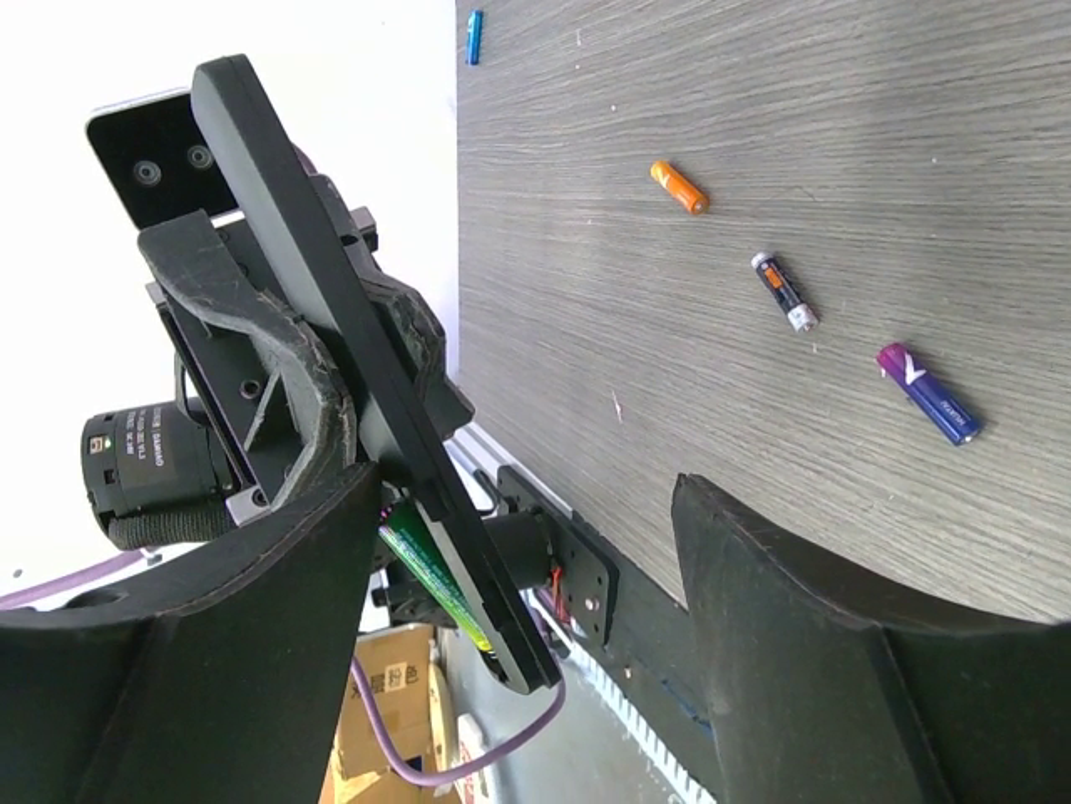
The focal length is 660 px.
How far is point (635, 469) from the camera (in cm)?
42.4
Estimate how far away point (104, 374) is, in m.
0.623
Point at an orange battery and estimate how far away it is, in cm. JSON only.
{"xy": [686, 193], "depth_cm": 33.4}
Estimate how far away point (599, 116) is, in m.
0.413
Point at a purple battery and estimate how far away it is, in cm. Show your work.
Location: (897, 364)
Edge pixels: (883, 348), (971, 438)
Size in the image = √((971 - 883)² + (438 - 348)²) = 126 px
Physical size ≈ 4.3 cm
Depth = focal length · physical size / size in the image = 660 · 4.3 / 126 = 22.5 cm
